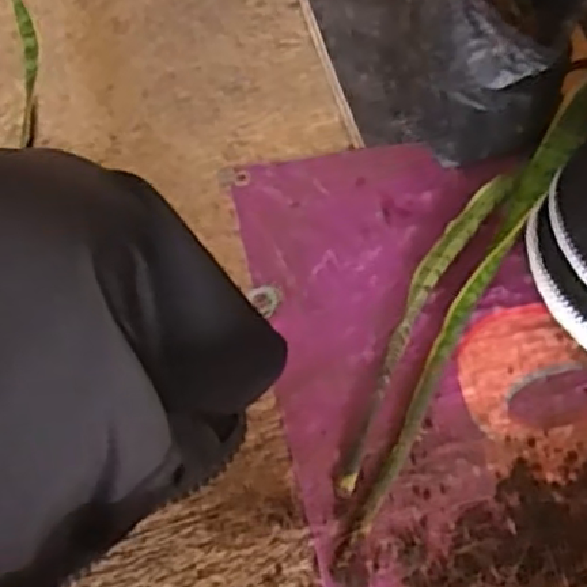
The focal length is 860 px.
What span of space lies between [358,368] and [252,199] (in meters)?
0.22

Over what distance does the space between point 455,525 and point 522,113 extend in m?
0.43

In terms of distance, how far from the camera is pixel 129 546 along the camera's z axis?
0.73 metres

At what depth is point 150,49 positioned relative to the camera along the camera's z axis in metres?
1.00

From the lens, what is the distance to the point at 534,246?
0.82 meters

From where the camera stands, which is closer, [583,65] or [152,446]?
[152,446]

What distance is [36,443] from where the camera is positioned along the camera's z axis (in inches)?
14.84

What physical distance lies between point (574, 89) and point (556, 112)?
70 millimetres

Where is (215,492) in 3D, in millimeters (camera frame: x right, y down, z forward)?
(-69, 176, 752)

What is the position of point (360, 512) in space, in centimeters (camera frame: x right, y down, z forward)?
(5.9, 19.2, 73.8)

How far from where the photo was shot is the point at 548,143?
916mm

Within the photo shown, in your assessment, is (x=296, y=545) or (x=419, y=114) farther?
(x=419, y=114)

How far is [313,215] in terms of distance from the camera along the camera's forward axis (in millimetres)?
891

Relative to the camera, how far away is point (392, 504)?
2.454ft

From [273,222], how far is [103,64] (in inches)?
11.43

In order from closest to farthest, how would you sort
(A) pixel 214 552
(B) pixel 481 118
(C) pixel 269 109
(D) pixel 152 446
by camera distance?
1. (D) pixel 152 446
2. (A) pixel 214 552
3. (B) pixel 481 118
4. (C) pixel 269 109

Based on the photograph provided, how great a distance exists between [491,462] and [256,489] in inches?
8.53

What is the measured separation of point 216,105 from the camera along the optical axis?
3.099 feet

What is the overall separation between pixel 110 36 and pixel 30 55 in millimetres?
131

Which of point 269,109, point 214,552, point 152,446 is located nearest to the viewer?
point 152,446

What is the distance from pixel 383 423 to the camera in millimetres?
781

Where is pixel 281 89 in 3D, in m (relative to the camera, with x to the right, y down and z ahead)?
(-0.013, -0.228, 0.970)

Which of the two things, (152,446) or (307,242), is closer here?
(152,446)
